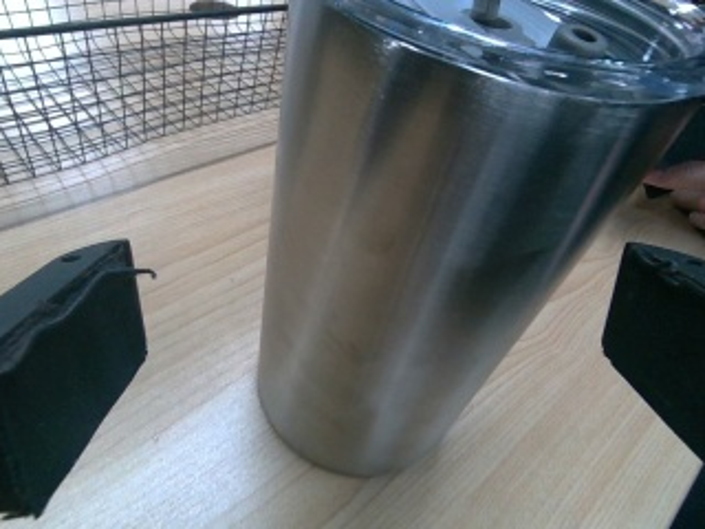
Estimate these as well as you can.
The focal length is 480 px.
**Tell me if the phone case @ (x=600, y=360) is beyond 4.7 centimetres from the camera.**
I can't spot any phone case.

**I need to know which of the spot at pixel (x=600, y=472) and the spot at pixel (x=505, y=247) is farther from the camera.**
The spot at pixel (x=600, y=472) sits farther back.

**tumbler visible?**
Yes

